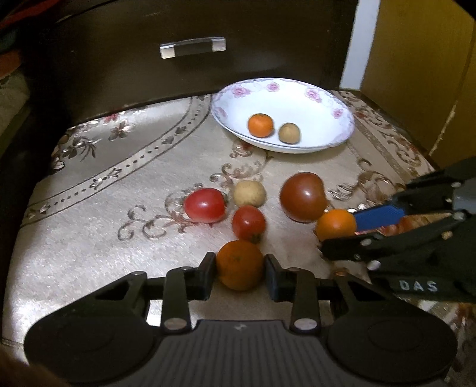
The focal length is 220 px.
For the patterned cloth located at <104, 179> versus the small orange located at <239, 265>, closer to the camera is the small orange.
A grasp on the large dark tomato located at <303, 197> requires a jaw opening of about 3.8 centimeters.
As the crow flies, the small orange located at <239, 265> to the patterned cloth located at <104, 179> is 18.8 centimeters.
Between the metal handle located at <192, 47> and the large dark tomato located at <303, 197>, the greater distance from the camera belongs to the metal handle.
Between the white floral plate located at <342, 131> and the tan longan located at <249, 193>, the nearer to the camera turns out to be the tan longan.
